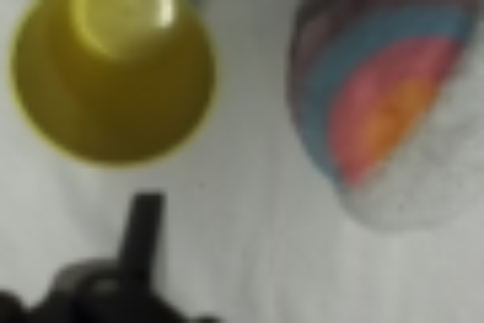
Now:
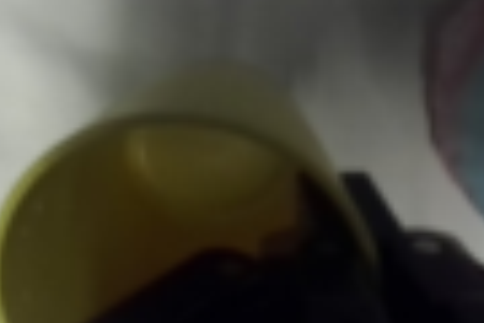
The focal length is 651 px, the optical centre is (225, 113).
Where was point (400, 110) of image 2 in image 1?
[270, 77]
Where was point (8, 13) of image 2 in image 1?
out of view
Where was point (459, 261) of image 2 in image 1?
on the gripper
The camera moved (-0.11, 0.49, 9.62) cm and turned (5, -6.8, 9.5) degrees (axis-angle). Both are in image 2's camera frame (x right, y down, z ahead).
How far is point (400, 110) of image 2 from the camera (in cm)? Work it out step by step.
Match in image 1: (270, 77)
Lens distortion: small
Corrected for the turn = (270, 77) rotated by (-5, 6.8, -9.5) degrees = (346, 120)
Parallax in x = 346 - 400 = -54 px
Pixels from centre = 346 - 225 = 121 px
Depth = (focal length * move right - pixels from centre * move ahead) / parallax = (651 * (-0.11) - 121 * 9.62) / (-54) = (-71.61 - 1164.02) / (-54) = -1235.63 / (-54) = 22.9 cm
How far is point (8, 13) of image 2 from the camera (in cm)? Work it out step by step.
Match in image 1: out of view, so can't triangulate
Depth: about 22.3 cm
